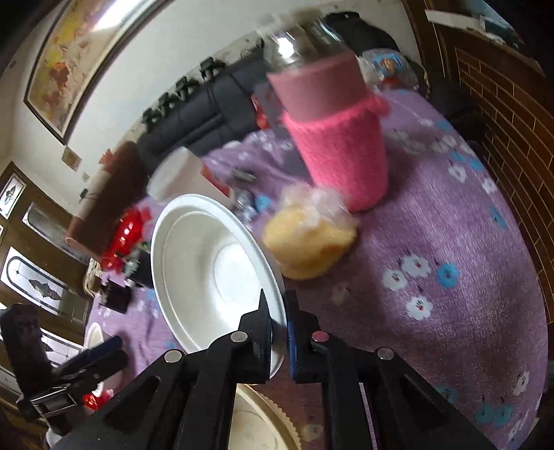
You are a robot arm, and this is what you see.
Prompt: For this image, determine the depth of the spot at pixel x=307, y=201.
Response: ~19.5 centimeters

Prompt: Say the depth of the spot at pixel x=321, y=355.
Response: ~6.8 centimeters

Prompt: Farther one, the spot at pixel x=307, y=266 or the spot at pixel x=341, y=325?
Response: The spot at pixel x=307, y=266

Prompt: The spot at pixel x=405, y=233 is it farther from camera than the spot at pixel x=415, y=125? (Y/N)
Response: N

